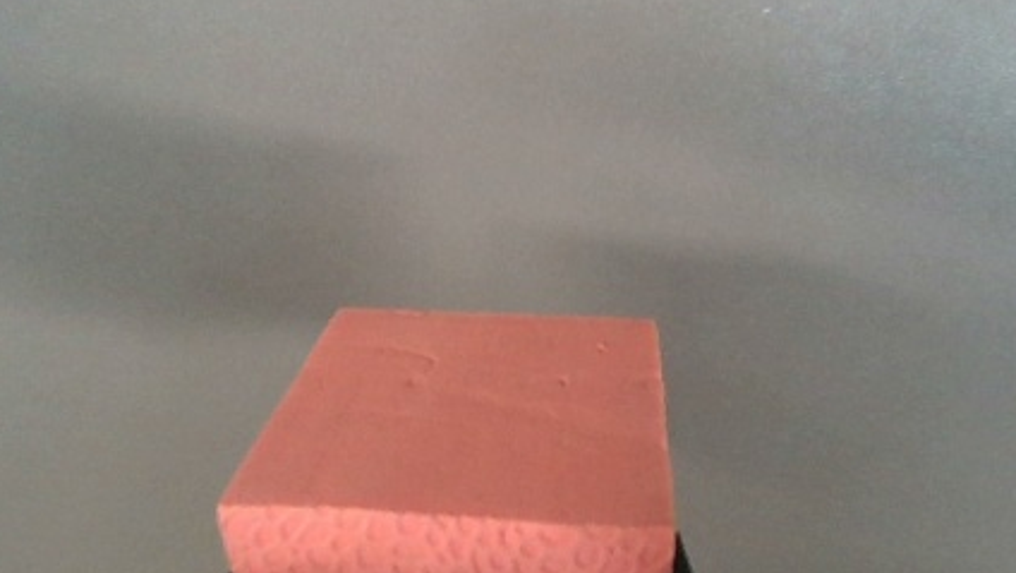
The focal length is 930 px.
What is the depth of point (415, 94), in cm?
28.4
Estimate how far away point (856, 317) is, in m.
0.312
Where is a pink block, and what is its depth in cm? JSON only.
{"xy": [449, 509], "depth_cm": 12.5}
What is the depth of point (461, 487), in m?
0.129
